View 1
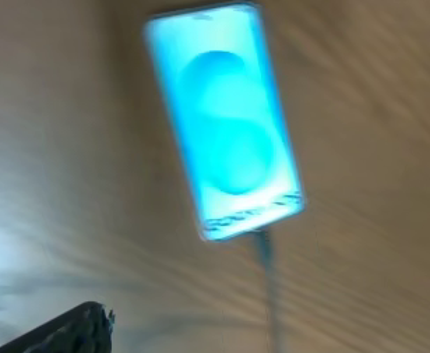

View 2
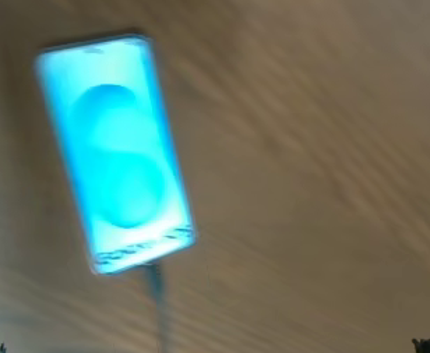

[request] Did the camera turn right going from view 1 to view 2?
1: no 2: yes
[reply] 2
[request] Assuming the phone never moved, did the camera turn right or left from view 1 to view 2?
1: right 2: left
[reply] 1
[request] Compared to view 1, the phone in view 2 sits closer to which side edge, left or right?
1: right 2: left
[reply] 2
